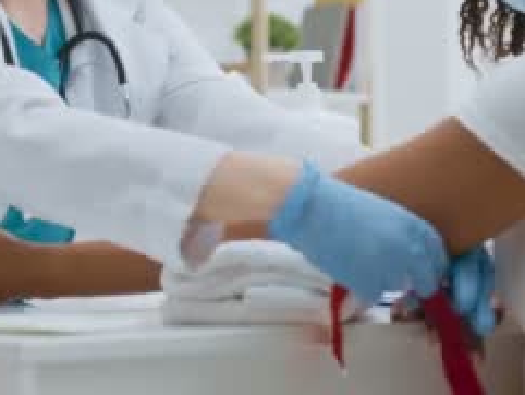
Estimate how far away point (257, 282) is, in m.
1.422
